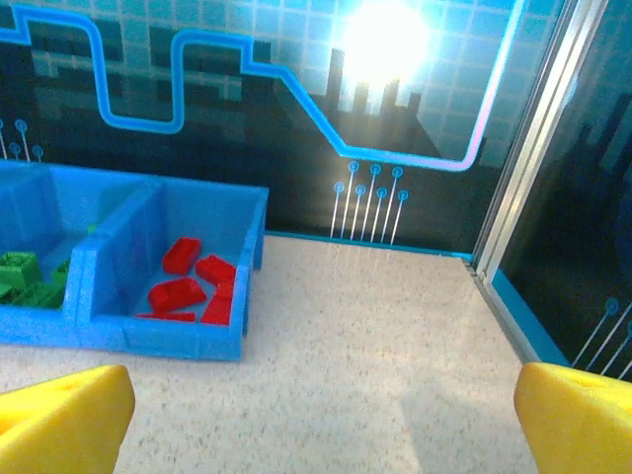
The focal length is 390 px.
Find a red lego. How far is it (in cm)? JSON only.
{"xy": [181, 257], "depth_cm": 51.6}
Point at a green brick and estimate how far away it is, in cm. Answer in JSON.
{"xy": [21, 272], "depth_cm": 42.3}
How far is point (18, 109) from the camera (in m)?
0.598
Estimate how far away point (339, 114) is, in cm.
59.7
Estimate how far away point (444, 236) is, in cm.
69.1
